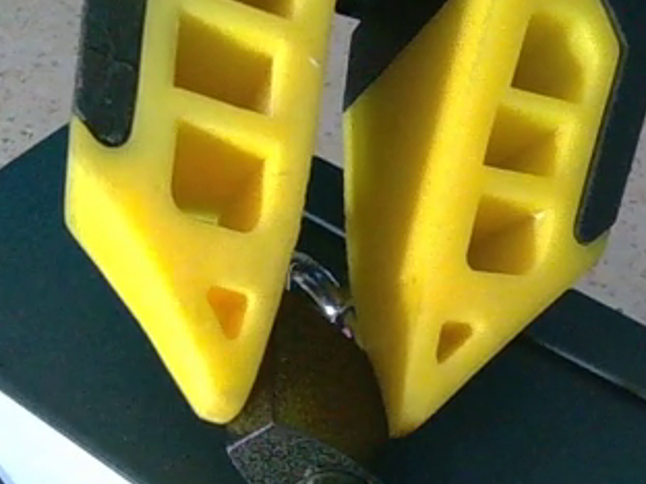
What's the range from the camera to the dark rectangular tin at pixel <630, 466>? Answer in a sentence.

The dark rectangular tin at pixel <630, 466> is at a depth of 124 mm.

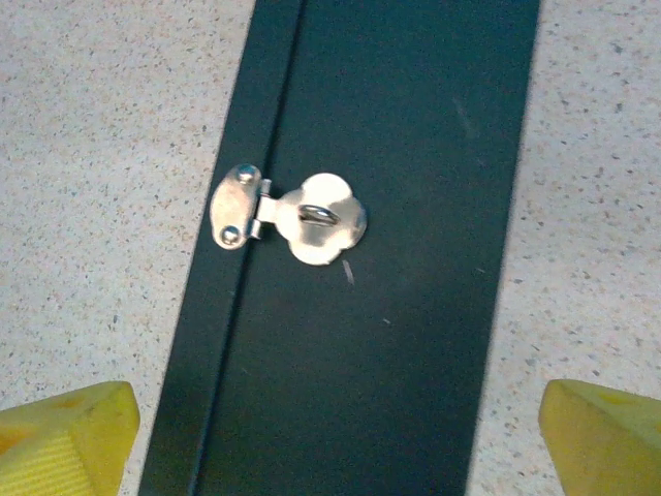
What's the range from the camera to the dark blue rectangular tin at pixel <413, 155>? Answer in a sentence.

The dark blue rectangular tin at pixel <413, 155> is at a depth of 97 mm.

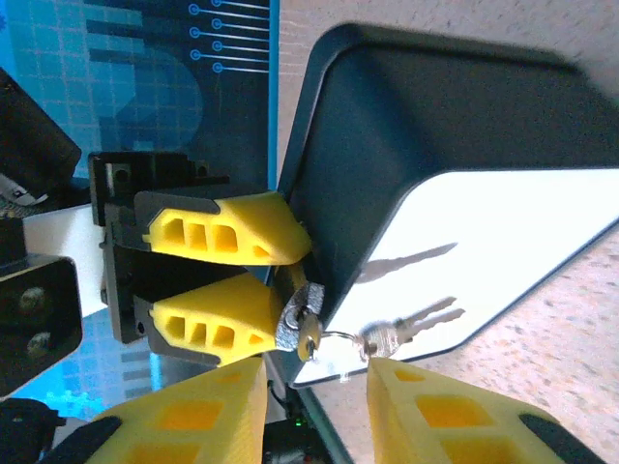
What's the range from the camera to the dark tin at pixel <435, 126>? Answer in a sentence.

The dark tin at pixel <435, 126> is at a depth of 106 mm.

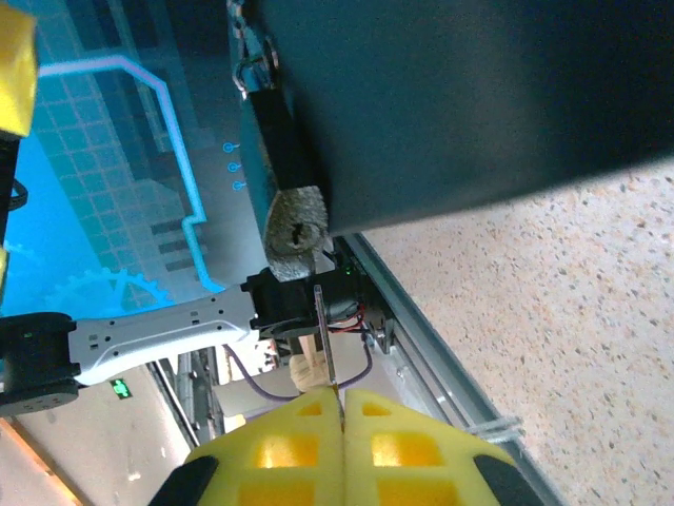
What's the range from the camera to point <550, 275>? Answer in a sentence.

Point <550, 275> is at a depth of 206 mm.

